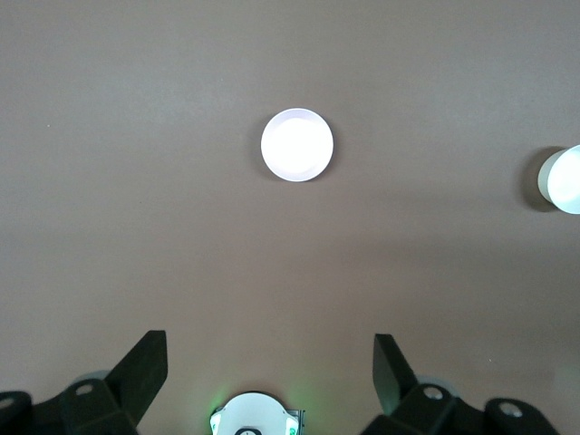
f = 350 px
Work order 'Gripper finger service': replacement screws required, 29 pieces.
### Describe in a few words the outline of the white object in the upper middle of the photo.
A round circle

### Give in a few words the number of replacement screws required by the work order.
29 pieces

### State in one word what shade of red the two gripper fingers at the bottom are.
Black

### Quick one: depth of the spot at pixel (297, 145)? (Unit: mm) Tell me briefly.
About 623 mm from the camera.

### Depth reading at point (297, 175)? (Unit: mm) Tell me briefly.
I'd say 625 mm.

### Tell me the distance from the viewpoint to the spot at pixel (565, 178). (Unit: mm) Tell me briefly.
About 591 mm.

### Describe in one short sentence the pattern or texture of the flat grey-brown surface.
It is plain and mostly smooth, with soft patches of reflected light.

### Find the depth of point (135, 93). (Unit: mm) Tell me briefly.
Point (135, 93) sits about 616 mm away.

